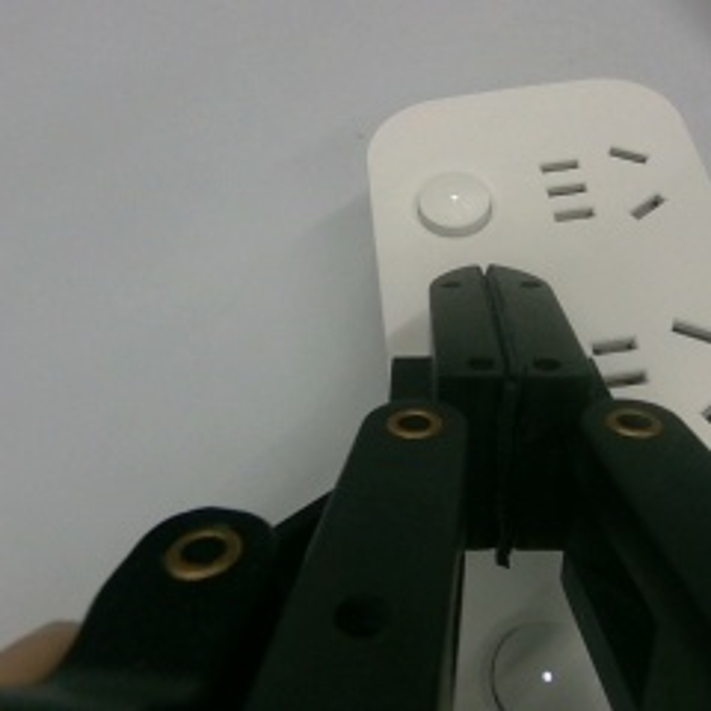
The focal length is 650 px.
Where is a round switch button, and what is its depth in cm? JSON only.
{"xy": [454, 205], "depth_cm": 13.0}
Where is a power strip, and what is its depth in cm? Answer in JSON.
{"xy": [638, 268], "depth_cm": 12.1}
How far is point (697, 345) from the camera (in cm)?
11.2
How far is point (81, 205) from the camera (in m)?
0.18
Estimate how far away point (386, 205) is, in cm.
13.3
